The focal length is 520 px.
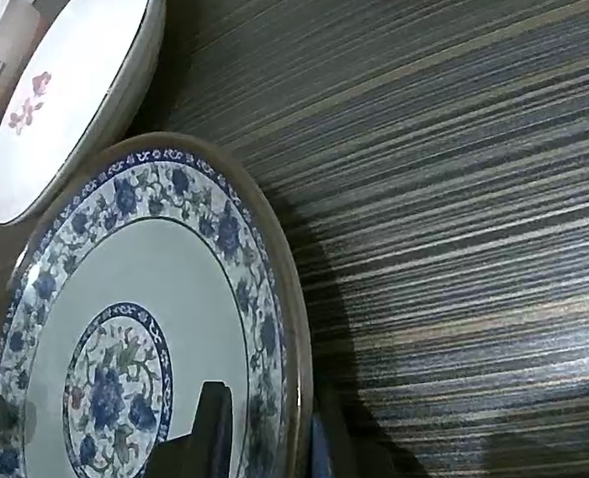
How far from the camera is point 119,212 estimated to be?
19.2 cm

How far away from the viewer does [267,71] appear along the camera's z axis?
183 mm

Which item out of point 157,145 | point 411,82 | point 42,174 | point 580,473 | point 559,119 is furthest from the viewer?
point 42,174

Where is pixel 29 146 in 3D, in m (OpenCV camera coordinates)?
(-0.167, -0.060, 0.295)

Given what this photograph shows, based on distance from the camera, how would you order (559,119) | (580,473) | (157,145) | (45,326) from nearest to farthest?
(580,473), (559,119), (157,145), (45,326)

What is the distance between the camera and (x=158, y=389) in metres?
0.157

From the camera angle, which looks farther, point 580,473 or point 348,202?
point 348,202

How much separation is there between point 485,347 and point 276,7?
0.506 ft

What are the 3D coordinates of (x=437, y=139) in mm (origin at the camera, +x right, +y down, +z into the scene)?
(37, -26, 130)

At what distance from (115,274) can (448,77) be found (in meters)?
0.137

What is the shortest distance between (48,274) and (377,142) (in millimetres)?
160

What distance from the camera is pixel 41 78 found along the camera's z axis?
30.8cm

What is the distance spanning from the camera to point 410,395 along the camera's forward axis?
4.41 inches

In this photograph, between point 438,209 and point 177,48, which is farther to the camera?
point 177,48

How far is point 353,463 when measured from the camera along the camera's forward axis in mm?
82

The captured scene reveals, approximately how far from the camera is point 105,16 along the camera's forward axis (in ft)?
0.923

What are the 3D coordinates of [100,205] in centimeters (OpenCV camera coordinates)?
(-7.8, -1.4, 19.9)

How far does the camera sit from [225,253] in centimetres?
14.9

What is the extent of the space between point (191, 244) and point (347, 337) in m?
0.063

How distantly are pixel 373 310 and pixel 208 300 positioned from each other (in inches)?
2.06

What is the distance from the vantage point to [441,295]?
0.380 ft

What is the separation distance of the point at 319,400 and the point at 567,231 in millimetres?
64

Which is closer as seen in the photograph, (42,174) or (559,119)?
(559,119)
